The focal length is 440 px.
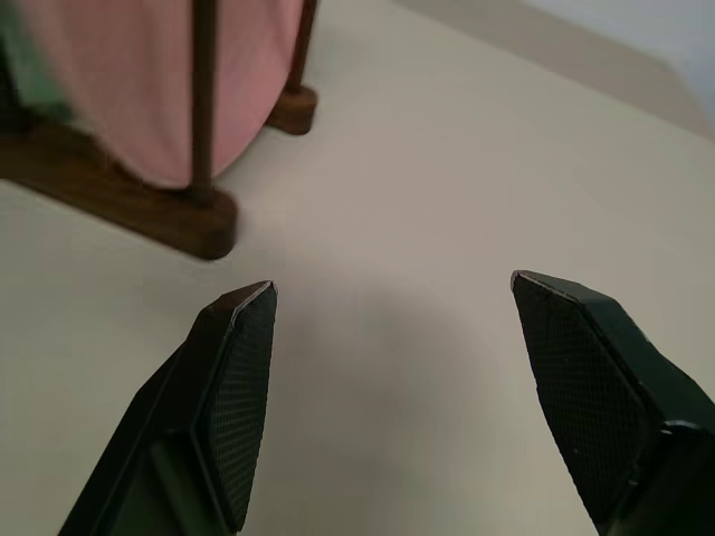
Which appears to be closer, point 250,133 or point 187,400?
point 187,400

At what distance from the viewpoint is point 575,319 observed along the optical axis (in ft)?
0.24

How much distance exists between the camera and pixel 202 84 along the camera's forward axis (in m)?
0.14

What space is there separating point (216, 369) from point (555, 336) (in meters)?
0.06

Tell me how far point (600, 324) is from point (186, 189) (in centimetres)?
15.2

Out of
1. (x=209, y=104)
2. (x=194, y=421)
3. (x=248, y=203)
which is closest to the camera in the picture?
(x=194, y=421)

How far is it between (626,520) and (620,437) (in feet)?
0.04

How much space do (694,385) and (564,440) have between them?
2.4 cm

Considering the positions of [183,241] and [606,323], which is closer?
[606,323]

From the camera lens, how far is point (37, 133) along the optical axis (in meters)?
0.17

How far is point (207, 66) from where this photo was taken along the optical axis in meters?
0.13

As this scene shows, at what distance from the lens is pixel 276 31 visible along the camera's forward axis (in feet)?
0.66

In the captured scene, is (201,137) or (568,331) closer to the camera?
(568,331)

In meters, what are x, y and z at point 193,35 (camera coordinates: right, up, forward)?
(-0.044, 0.065, 0.123)

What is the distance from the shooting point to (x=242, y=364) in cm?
7.5

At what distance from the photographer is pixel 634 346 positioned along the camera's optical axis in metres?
0.07

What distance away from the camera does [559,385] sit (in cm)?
8.0

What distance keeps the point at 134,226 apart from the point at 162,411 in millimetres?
133

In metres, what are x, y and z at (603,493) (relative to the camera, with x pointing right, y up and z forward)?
(0.038, -0.035, 0.066)

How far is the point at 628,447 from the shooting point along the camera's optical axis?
0.06 metres

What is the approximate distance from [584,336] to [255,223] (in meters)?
0.15

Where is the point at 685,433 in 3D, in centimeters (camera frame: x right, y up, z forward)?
(4.2, -2.1, 5.5)

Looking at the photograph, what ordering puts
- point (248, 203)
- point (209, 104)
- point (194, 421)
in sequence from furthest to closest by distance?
point (248, 203), point (209, 104), point (194, 421)
